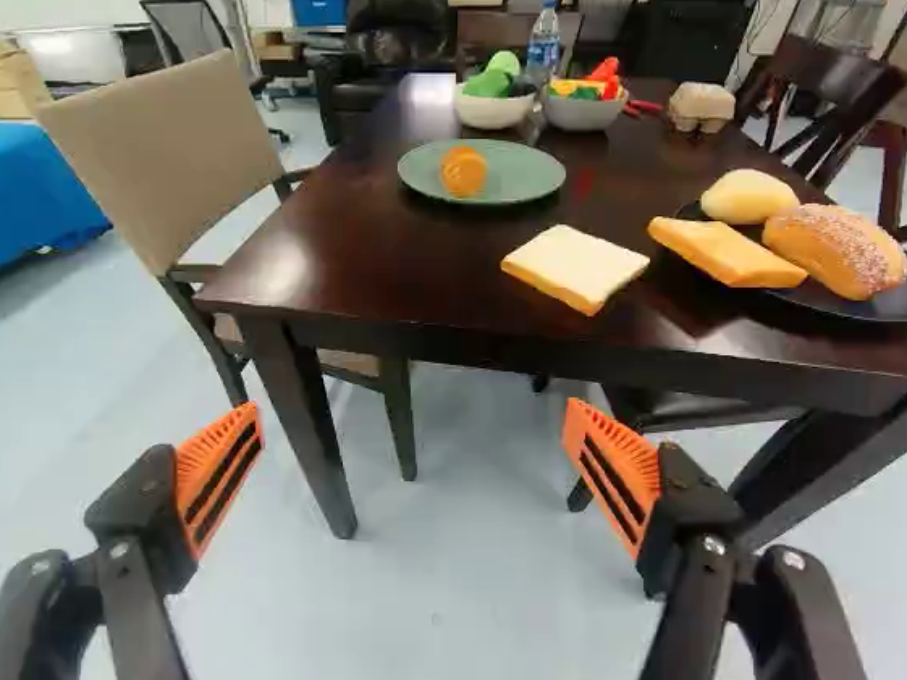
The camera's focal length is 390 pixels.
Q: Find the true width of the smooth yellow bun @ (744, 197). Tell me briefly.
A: Roughly 2.5 inches.
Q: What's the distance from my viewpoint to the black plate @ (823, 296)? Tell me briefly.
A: 14.4 inches or so.
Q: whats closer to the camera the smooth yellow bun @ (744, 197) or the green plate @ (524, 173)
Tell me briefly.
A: The smooth yellow bun.
